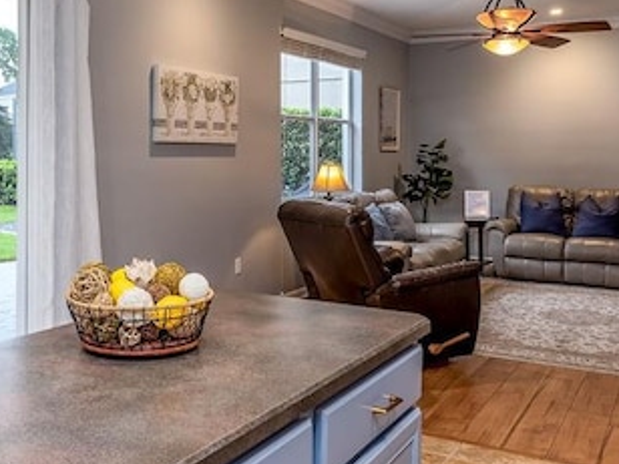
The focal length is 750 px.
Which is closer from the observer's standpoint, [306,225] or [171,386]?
[171,386]

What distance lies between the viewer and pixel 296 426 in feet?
4.33

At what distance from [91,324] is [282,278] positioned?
4.69m

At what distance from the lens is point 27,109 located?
3.65 m

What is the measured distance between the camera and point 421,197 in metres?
8.78

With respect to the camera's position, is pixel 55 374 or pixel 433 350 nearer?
pixel 55 374

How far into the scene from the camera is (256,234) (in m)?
5.73

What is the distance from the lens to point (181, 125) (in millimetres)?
4754

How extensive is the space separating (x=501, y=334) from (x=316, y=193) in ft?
7.02

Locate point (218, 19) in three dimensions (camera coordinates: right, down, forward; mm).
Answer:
(-643, -1497, 5141)

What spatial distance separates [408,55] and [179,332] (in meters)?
7.93

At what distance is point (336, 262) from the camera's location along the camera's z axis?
4.50m

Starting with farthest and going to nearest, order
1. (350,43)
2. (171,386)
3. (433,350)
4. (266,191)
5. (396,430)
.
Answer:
1. (350,43)
2. (266,191)
3. (433,350)
4. (396,430)
5. (171,386)

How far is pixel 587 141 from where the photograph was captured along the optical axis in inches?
325

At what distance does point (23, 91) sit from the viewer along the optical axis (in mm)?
3661

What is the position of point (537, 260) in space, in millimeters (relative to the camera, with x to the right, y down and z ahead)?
(2174, 255, 7611)

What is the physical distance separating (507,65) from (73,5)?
5.92 meters

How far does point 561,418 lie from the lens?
387 cm

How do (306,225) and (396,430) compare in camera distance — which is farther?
(306,225)

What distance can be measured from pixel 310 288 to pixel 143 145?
4.96ft

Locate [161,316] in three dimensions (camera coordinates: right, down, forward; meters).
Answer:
(-0.28, 0.16, 1.42)

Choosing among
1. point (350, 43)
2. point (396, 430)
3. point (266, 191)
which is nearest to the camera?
point (396, 430)

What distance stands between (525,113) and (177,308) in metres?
7.67
